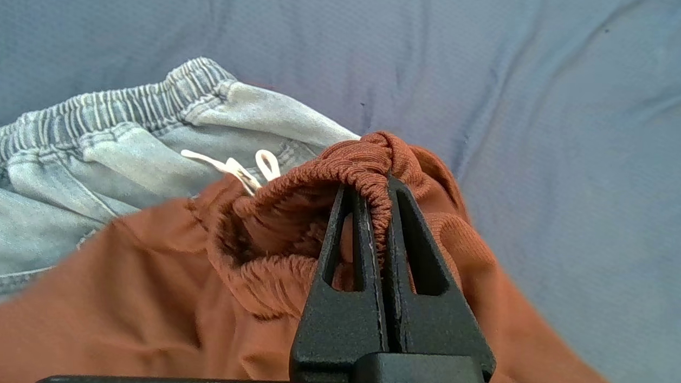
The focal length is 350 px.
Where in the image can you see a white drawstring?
(238, 168)

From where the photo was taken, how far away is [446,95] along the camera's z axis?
0.397m

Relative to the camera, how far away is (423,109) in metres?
0.388

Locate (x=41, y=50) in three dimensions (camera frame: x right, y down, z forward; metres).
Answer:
(-0.268, -0.126, 0.316)

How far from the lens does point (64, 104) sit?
0.282m

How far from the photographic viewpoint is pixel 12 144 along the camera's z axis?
27.1cm

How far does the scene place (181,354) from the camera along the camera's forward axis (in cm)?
23.8

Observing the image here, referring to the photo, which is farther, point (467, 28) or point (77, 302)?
point (467, 28)

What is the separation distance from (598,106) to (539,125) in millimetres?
93

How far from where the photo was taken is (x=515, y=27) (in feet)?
1.416

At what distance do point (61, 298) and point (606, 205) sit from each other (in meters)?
0.539

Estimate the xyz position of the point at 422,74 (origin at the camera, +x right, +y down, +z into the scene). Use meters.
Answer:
(0.092, -0.131, 0.395)

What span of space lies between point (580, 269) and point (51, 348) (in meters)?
0.491

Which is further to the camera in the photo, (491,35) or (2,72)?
(491,35)

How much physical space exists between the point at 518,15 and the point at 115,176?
1.571 ft

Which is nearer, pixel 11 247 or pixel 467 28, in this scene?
pixel 11 247

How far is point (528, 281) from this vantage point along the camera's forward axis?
377 mm

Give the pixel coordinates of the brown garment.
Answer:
(157,288)

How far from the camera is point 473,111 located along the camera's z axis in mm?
402
